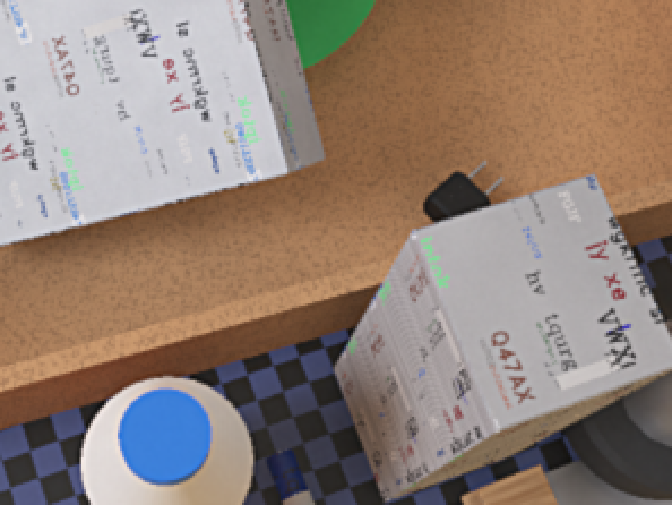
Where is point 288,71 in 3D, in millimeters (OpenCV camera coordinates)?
(-21, -80, 467)

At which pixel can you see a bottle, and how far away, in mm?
(166, 456), 332 mm

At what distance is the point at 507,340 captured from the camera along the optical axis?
34.8 cm

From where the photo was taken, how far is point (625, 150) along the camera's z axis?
61.1cm

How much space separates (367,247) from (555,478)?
6.09 inches

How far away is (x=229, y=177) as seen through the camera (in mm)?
445

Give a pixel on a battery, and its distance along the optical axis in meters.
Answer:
[297,501], 0.506 meters

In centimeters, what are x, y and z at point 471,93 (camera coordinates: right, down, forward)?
(7.7, -9.0, 61.0)

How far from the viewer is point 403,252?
1.227ft

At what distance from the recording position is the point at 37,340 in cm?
52.8

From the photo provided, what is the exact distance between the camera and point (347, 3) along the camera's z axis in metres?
0.603

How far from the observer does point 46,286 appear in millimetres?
538

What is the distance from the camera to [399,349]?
41.7cm
